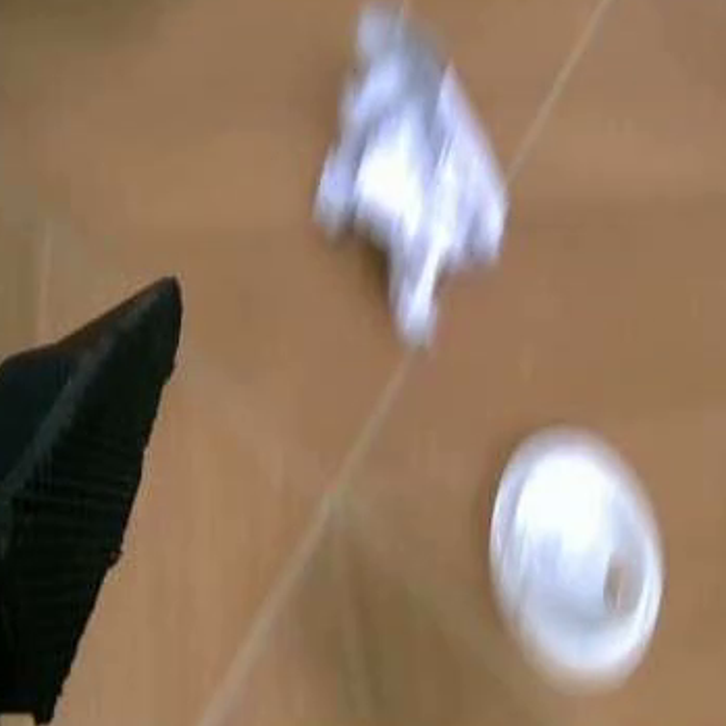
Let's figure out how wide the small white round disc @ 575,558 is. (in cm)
10.1 cm.
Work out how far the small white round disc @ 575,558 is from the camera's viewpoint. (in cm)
37.3 cm.
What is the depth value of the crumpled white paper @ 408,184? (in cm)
37.5 cm.
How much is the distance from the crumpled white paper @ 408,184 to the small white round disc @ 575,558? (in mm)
181 mm.
